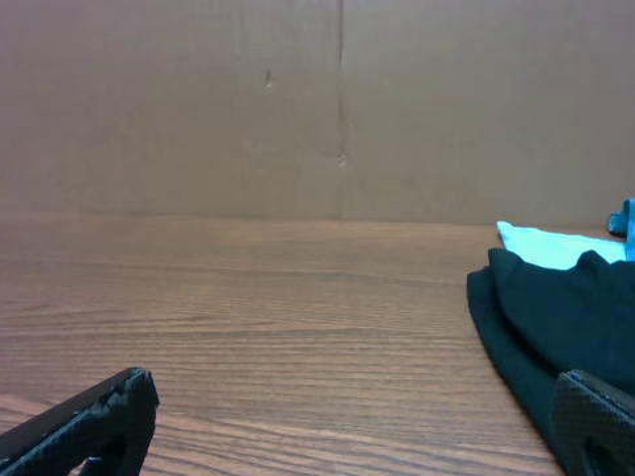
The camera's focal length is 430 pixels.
### Could you estimate how far the point at 618,148 is from the camera, in inches? A rough figure will do.
21

### Tell me the distance between the camera and the point at 388,237. Answer in inches. A rough figure will do.
23

### Guess how far the point at 302,286 is from the lens. Answer in inches. A rough figure will do.
19

### Is the point at 541,236 less than 40 inches away from where the picture was taken? Yes or no?
Yes

### Given 48 inches, is the point at 269,45 nearer the camera than that? Yes or no?
Yes

### What distance is the point at 607,160 from the camera at, in inches? A rough figure will do.
21

### What depth does the camera see the point at 118,24 at, in inches? A rough figure will do.
24

